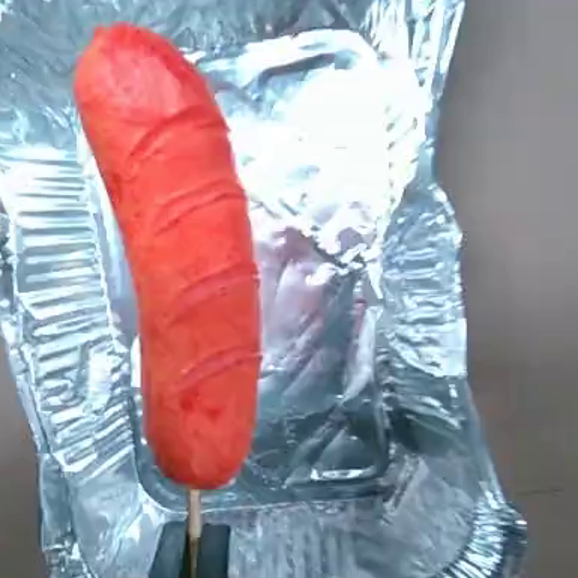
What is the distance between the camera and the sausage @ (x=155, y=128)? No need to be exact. 10 centimetres
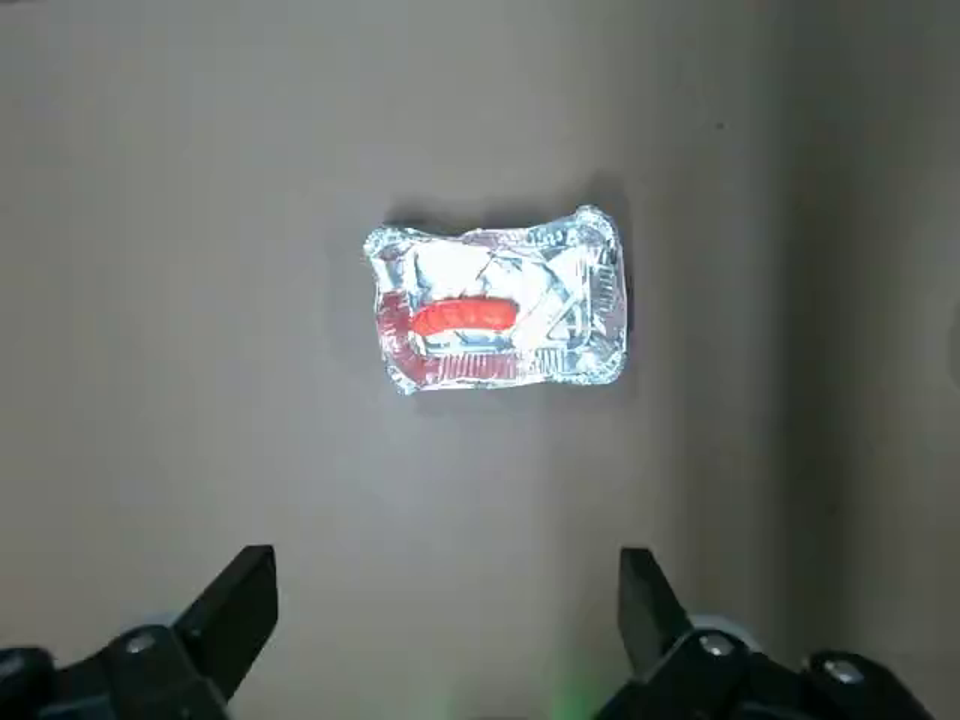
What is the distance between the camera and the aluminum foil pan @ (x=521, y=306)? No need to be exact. 56 centimetres
